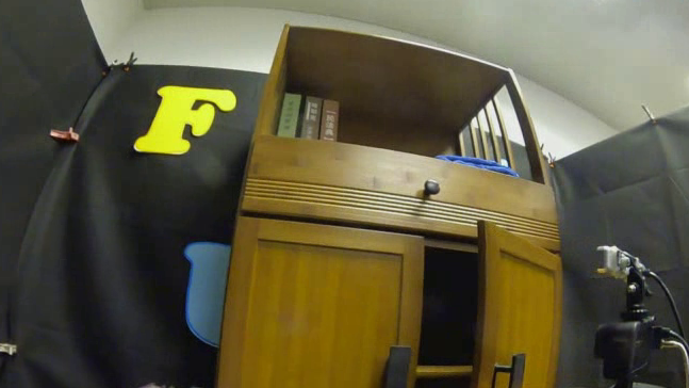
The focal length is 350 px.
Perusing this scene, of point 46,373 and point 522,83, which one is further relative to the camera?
point 522,83

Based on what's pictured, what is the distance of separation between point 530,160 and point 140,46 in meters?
2.091

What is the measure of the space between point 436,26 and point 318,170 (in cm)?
222.4

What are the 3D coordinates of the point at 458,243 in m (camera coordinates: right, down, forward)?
(0.184, 0.083, 0.521)

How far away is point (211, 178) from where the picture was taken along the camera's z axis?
0.927 metres

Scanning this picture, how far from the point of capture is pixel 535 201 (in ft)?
1.895

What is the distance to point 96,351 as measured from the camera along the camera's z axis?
629 millimetres

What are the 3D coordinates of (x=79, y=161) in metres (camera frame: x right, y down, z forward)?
(-0.785, -0.165, 0.810)

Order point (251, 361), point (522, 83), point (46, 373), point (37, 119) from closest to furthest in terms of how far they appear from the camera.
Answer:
point (251, 361)
point (46, 373)
point (37, 119)
point (522, 83)

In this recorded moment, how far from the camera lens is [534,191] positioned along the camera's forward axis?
589 millimetres

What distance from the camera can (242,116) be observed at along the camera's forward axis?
1047 mm

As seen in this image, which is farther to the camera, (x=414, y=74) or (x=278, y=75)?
(x=414, y=74)

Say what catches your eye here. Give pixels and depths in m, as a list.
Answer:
- knob (430,188): 0.518 m
- black handle (396,385): 0.375 m
- wooden shoe cabinet (372,199): 0.512 m

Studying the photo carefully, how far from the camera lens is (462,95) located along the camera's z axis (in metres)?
0.923

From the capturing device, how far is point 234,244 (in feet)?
1.463

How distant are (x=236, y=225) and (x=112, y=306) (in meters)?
0.581

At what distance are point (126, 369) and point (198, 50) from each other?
1.821m

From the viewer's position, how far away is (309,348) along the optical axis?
40.6 centimetres
